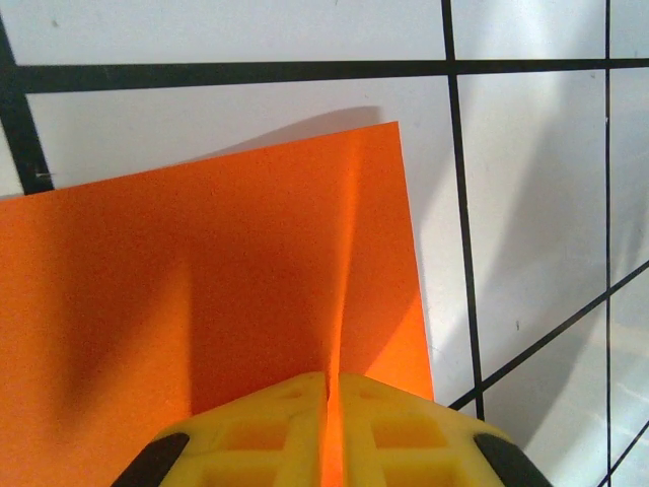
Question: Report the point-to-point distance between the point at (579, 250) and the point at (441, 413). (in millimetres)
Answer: Approximately 128 millimeters.

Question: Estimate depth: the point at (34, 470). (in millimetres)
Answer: Looks like 63 millimeters.

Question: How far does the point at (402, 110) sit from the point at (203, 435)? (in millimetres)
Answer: Estimated: 84 millimeters.

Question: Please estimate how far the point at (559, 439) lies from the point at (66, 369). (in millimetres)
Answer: Approximately 188 millimeters.

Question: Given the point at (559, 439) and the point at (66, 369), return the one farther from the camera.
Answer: The point at (559, 439) is deeper.

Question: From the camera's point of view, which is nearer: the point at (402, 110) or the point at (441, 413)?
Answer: Pretty sure it's the point at (441, 413).

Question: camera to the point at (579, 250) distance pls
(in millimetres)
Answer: Depth: 163 millimeters.

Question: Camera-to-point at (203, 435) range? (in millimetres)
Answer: 64 millimeters, roughly.

